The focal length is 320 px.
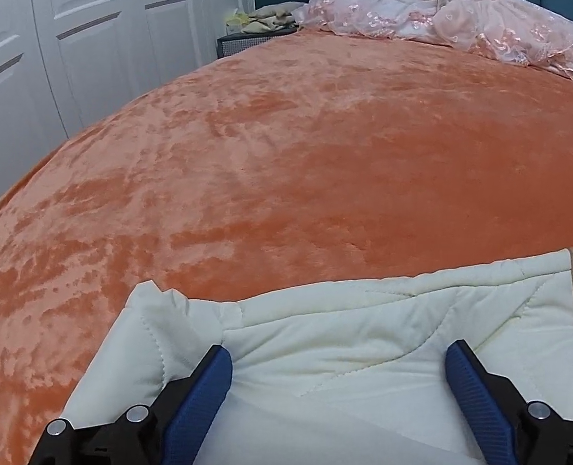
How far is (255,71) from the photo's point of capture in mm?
468

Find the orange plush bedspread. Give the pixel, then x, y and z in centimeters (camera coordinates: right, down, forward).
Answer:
(336, 157), at (3.5, -5.4, 22.3)

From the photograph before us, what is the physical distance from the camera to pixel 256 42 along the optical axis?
126.5 cm

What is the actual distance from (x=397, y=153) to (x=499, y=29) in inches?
30.88

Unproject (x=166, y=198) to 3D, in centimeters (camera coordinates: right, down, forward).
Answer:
(-8.2, -2.4, 20.7)

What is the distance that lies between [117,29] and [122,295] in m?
1.183

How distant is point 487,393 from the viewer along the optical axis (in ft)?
0.217

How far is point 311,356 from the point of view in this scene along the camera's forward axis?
0.355 feet

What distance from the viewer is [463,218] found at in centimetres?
16.1

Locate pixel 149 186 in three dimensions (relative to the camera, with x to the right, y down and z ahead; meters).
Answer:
(-0.103, -0.036, 0.224)

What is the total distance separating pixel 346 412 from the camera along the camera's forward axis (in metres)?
0.090

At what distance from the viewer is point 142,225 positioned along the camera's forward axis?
0.618ft

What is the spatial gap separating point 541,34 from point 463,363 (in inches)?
39.13

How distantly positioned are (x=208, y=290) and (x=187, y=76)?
19.76 inches

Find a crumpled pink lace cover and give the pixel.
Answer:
(493, 27)

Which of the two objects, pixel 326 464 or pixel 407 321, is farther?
pixel 407 321

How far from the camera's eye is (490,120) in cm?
26.9

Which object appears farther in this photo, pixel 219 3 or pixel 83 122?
pixel 219 3

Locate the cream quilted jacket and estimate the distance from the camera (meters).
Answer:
(389, 339), 0.107 meters

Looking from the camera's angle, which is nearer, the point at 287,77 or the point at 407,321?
the point at 407,321
